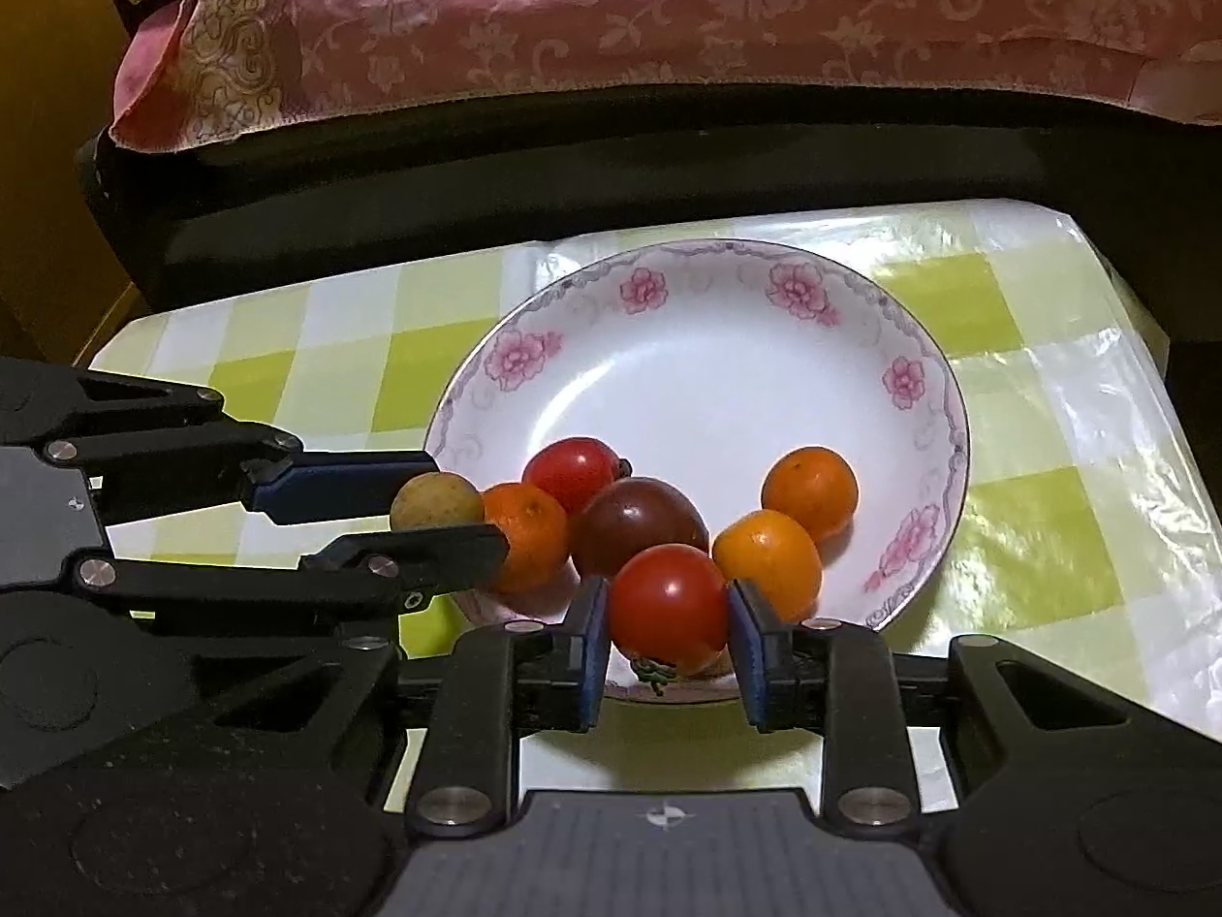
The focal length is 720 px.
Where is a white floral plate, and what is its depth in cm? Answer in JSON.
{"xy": [705, 361], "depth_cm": 28.0}
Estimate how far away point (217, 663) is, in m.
0.094
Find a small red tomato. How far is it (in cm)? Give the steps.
Position in the image: (668, 606)
Edges: (649, 548), (686, 674)
Size in pixels = √((686 - 649)² + (674 - 548)²) = 131 px
Actual size ≈ 2.8 cm
Distance = focal length × actual size / size in pixels = 720 × 2.8 / 131 = 15.4 cm
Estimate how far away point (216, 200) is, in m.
0.343
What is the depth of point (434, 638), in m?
0.233
